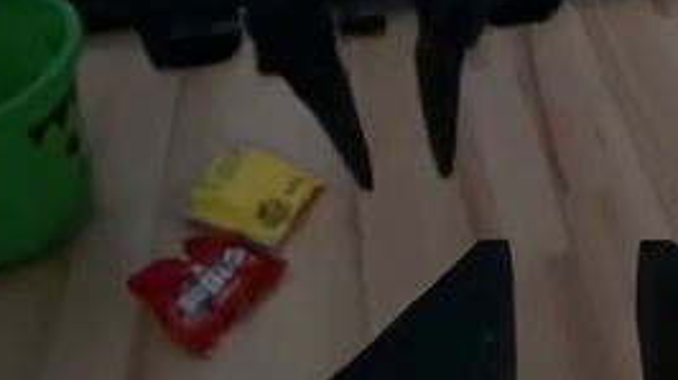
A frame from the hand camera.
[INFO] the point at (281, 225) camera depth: 56.3 cm
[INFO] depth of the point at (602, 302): 49.8 cm
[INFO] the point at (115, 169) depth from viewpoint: 63.6 cm
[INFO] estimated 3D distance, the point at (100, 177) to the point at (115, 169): 1.2 cm
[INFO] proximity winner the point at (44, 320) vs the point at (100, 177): the point at (44, 320)
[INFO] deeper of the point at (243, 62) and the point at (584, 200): the point at (243, 62)
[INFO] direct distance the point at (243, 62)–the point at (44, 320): 26.7 cm
